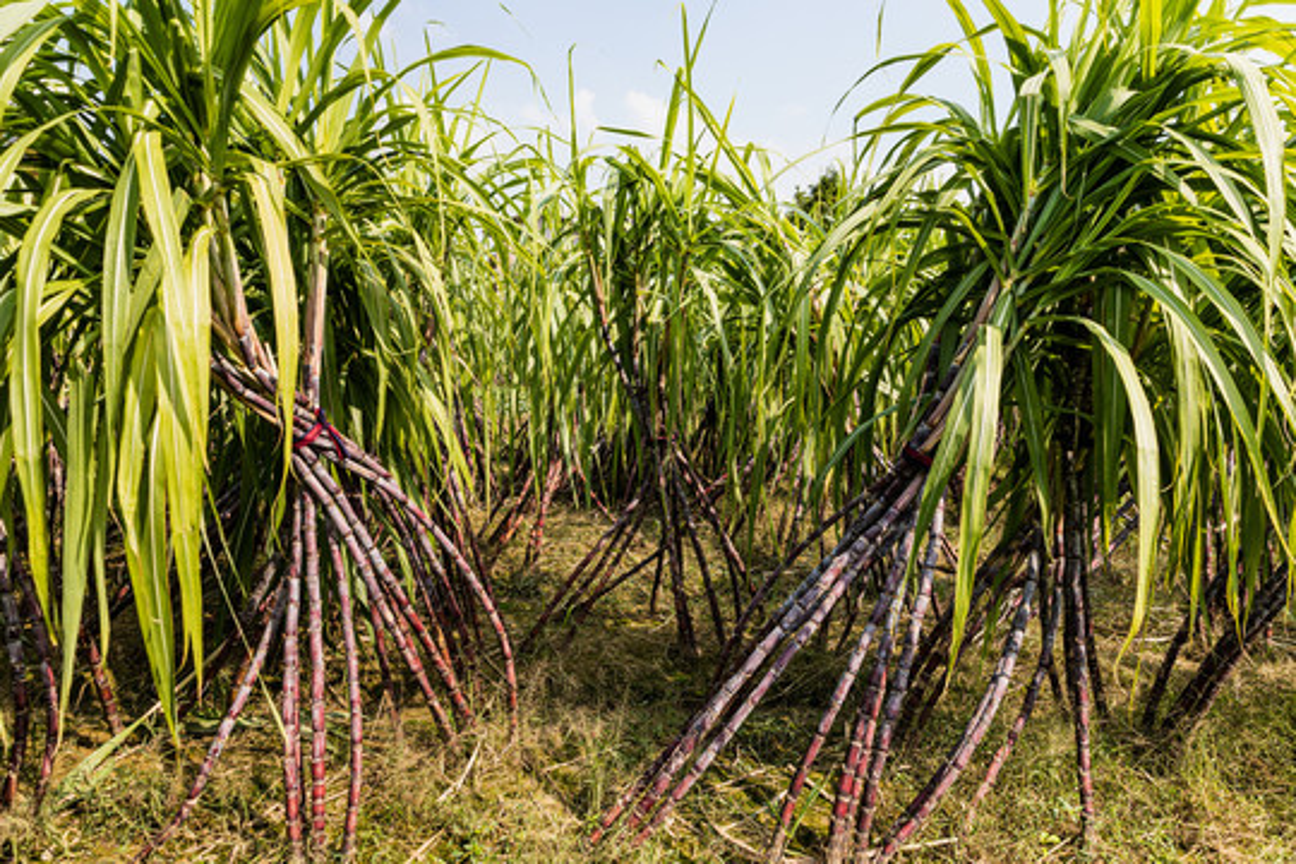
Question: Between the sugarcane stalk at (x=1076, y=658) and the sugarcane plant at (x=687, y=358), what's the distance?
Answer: 6.4 feet.

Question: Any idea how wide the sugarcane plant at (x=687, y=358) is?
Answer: 4.2 feet.

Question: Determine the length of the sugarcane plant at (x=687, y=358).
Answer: 9.0 feet.

